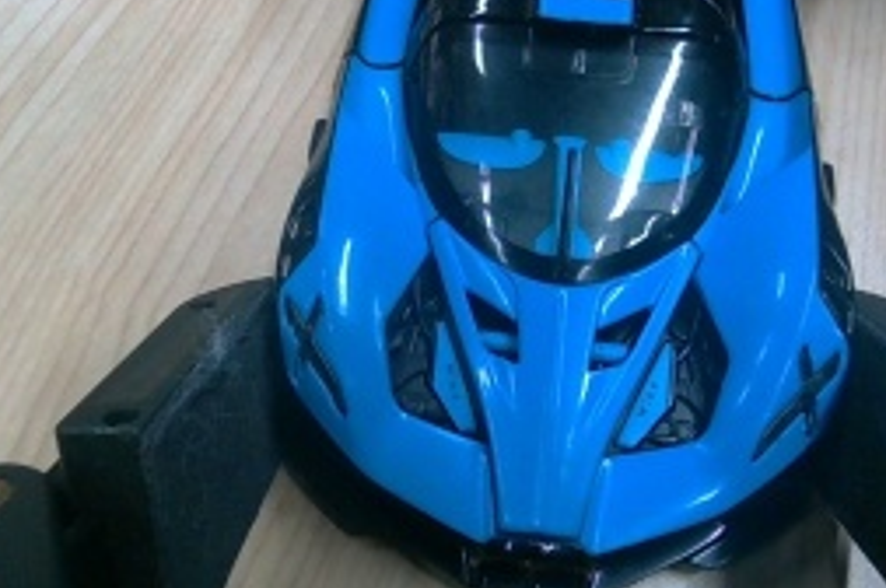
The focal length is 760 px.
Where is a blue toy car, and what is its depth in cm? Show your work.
Position in the image: (565, 267)
Endpoints: (281, 243), (842, 243)
Apparent size = 842 - 281 = 561 px
Actual size ~ 6.2 cm
Distance = focal length * actual size / apparent size = 760 * 6.2 / 561 = 8.4 cm
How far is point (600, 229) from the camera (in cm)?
8.2
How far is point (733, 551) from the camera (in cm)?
8.7
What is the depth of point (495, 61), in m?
0.089
